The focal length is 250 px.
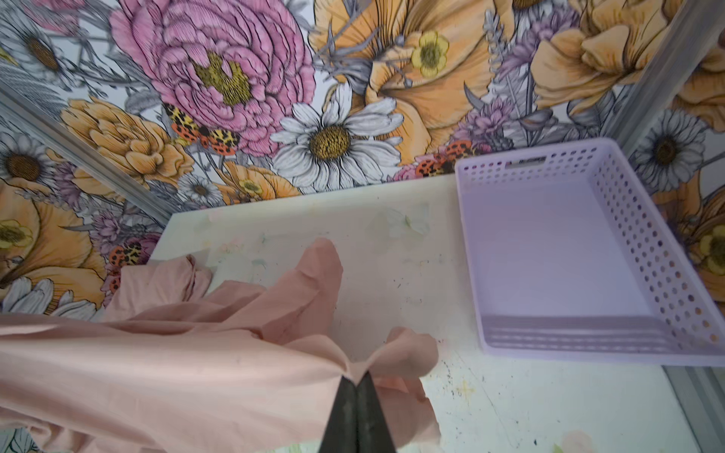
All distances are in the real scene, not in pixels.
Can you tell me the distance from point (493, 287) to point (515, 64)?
13.84 inches

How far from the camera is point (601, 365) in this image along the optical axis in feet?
1.177

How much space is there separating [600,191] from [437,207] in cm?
28.2

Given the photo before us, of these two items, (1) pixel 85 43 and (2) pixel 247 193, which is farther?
(2) pixel 247 193

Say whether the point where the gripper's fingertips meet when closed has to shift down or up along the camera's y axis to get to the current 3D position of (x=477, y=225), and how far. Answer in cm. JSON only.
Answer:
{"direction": "up", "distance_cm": 7.6}

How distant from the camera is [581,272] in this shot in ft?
1.378

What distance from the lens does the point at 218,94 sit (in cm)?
50.7

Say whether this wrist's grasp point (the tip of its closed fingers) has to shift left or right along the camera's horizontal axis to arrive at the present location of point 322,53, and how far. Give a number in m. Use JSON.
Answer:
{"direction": "left", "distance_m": 0.056}

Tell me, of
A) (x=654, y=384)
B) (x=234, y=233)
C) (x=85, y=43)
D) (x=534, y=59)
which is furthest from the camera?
(x=234, y=233)

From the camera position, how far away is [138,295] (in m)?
0.658

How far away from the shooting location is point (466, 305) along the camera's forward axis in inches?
17.53

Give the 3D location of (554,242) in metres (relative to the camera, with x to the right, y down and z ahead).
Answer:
(0.356, 0.004, 0.455)

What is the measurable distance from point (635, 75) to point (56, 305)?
1244 millimetres

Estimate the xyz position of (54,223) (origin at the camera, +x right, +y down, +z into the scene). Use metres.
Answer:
(-0.718, -0.039, 0.604)

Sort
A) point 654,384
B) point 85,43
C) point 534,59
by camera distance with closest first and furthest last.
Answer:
point 654,384, point 534,59, point 85,43

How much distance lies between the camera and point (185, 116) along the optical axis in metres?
0.556

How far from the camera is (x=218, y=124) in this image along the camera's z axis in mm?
564

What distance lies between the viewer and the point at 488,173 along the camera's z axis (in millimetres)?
509

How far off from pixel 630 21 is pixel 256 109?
618 millimetres

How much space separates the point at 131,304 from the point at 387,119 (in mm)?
756

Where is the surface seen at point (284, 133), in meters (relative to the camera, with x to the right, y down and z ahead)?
(-0.160, -0.221, 0.567)

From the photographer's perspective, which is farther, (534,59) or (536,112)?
(536,112)

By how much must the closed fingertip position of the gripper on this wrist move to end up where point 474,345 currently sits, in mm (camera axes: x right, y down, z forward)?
(194, 111, 320)

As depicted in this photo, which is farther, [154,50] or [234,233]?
[234,233]

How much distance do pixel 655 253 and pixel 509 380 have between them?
0.265 metres

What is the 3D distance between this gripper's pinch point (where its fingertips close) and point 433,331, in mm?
385

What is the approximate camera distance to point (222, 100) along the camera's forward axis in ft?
1.694
